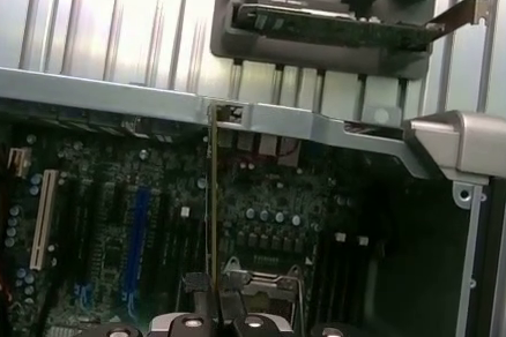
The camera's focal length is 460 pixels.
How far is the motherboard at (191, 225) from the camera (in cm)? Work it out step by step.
True size ≈ 31.8 cm
Edges: (0, 246), (359, 207)
Apparent size = √((359 - 0)² + (246 - 207)²) = 361 px
Depth = focal length × true size / apparent size = 460 × 31.8 / 361 = 40.5 cm
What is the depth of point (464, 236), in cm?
26.2
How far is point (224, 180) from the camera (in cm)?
40.6
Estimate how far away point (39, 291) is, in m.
0.397
